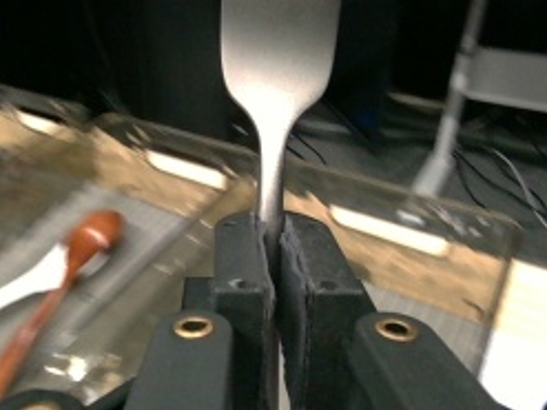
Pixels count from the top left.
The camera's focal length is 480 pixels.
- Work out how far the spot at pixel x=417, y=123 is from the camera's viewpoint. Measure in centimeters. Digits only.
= 186.0
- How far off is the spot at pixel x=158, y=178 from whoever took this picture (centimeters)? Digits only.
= 43.1
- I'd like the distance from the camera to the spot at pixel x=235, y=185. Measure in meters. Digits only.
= 0.388
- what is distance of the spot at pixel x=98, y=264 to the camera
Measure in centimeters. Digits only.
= 37.0
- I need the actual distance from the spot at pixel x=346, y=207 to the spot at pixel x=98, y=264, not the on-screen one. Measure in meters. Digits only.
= 0.198
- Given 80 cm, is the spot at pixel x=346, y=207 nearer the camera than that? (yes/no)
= Yes
